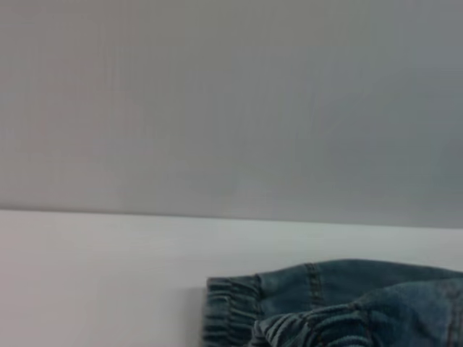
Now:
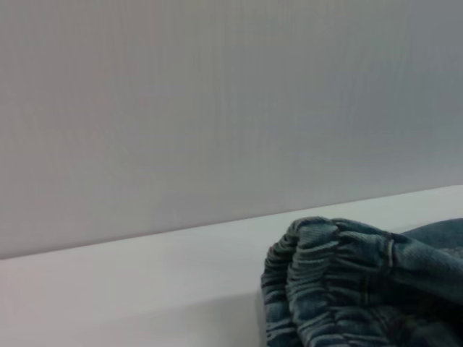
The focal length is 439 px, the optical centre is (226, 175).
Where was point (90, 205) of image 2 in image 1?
[130, 195]
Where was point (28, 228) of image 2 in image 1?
[81, 202]
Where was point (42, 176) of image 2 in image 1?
[103, 167]
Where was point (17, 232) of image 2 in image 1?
[72, 204]
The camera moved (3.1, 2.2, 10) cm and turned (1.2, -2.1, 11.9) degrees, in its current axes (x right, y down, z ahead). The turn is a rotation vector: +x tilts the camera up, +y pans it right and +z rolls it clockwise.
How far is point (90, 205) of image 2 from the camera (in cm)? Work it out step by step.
Match in image 1: (130, 195)
Lens distortion: small
With the camera's turn undone = (130, 195) rotated by (-1.2, 2.1, -11.9) degrees = (154, 222)
Disparity in x = 154 - 90 = 64 px
Pixels from centre = 154 - 226 = -72 px
Depth = (focal length × move right - pixels from centre × move ahead) / disparity = (439 × 3.1 - (-72) × 10) / 64 = (1360.9 - (-720)) / 64 = 2080.9 / 64 = 32.5 cm
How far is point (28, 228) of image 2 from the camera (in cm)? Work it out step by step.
Match in image 1: (81, 202)
Lens distortion: small
With the camera's turn undone = (81, 202) rotated by (-1.2, 2.1, -11.9) degrees = (108, 238)
Disparity in x = 108 - 28 = 80 px
Pixels from centre = 108 - 226 = -118 px
Depth = (focal length × move right - pixels from centre × move ahead) / disparity = (439 × 3.1 - (-118) × 10) / 80 = (1360.9 - (-1180)) / 80 = 2540.9 / 80 = 31.8 cm
